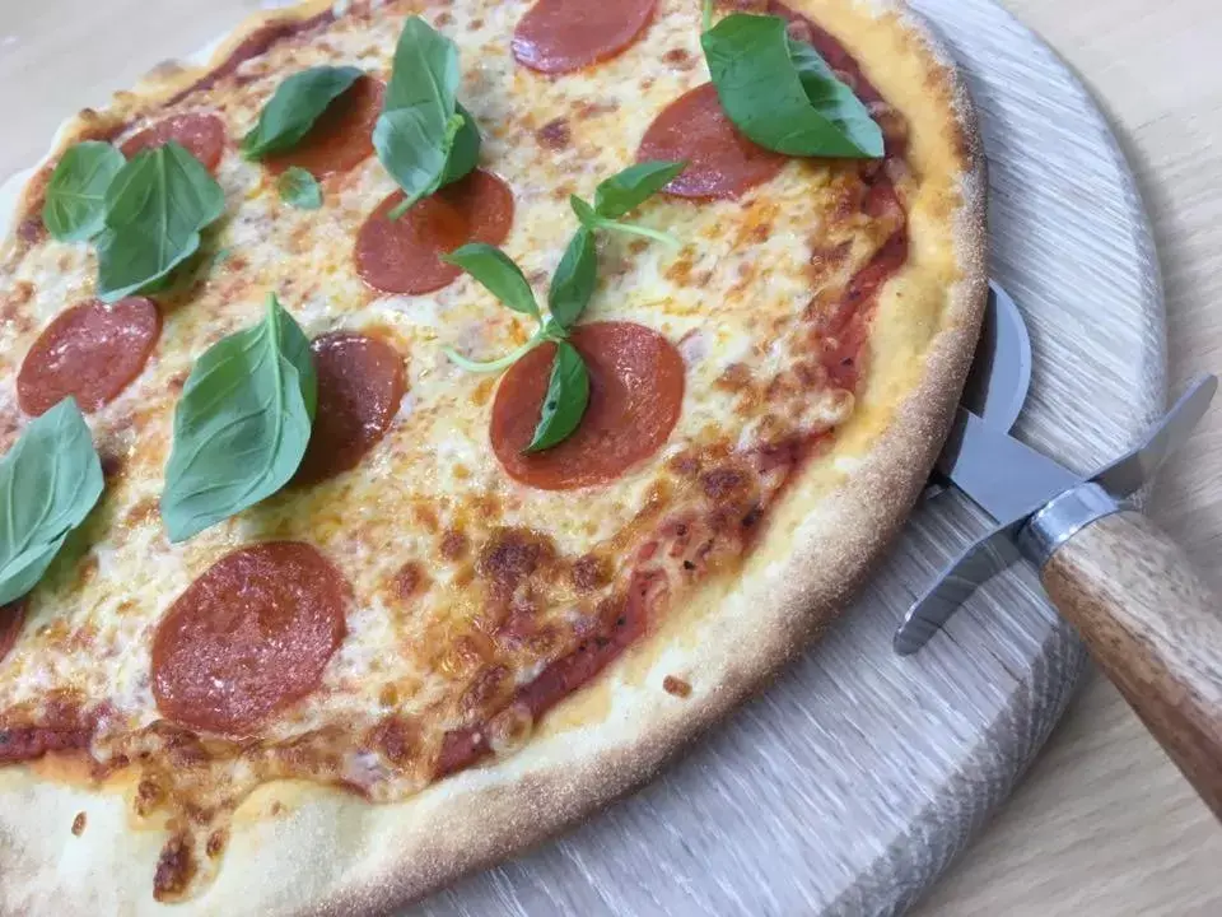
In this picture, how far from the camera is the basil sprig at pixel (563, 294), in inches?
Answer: Approximately 15.3 inches
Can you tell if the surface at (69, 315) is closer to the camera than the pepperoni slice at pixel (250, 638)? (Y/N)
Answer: N
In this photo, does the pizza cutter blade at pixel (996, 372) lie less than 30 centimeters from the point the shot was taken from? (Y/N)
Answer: N
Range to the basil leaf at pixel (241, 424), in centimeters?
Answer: Approximately 38.5 centimeters
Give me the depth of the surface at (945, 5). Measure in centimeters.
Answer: Approximately 45.9 centimeters
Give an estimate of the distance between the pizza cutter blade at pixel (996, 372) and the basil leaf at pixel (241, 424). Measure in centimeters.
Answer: Approximately 16.9 centimeters
